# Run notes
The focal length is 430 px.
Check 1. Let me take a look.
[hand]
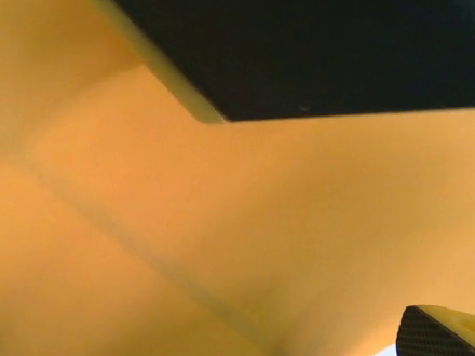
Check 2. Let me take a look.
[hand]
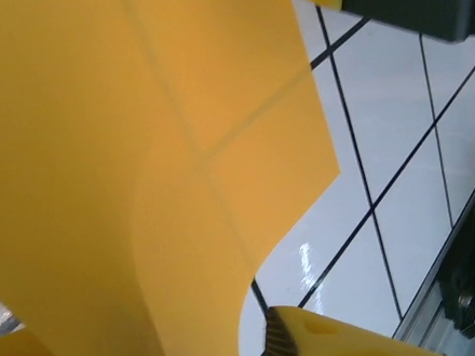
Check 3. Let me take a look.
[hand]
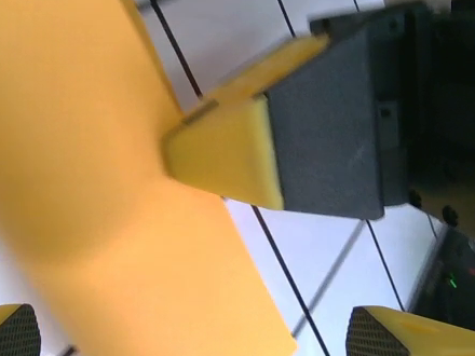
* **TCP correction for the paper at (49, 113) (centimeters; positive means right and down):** [-4.2, -3.1]
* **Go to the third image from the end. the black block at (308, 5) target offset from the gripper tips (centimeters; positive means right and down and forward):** [1.0, -6.8, -2.6]
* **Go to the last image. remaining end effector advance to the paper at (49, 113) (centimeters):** 5.0
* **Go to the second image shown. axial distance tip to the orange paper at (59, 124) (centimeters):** 4.8
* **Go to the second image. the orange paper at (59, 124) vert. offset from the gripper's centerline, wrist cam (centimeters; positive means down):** -2.9
